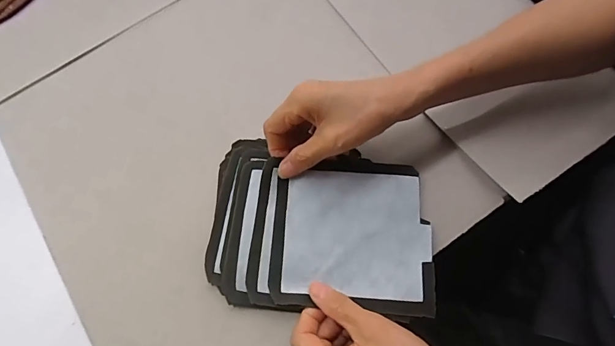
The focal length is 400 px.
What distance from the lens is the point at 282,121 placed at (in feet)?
1.081

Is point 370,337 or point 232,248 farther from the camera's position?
point 232,248

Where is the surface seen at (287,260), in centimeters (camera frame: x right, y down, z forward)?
(-1.7, 7.4, 33.9)

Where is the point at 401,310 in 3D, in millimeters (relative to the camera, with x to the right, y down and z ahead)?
(76, 110, 321)

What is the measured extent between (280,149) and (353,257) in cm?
11.2

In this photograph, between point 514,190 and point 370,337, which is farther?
point 514,190

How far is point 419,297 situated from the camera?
32.3cm

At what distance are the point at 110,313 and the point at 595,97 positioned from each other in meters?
0.498

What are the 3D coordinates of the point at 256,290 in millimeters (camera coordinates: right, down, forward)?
(-43, 99, 336)

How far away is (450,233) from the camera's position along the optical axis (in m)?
0.353

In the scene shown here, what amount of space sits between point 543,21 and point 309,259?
10.56 inches

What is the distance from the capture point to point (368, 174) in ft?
1.175

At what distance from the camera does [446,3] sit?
1.497 feet

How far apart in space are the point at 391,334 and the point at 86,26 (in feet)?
1.434

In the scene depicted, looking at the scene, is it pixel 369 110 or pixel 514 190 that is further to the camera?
pixel 514 190

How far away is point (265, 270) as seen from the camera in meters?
0.341

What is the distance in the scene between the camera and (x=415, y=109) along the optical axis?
12.30 inches

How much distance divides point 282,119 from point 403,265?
0.158 metres

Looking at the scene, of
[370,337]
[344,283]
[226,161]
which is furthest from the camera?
[226,161]

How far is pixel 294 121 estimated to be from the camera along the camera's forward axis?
0.327m

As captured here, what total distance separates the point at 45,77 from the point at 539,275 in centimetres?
57.8

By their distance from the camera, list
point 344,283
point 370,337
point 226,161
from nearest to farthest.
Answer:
point 370,337 < point 344,283 < point 226,161

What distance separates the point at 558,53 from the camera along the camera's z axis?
319 mm
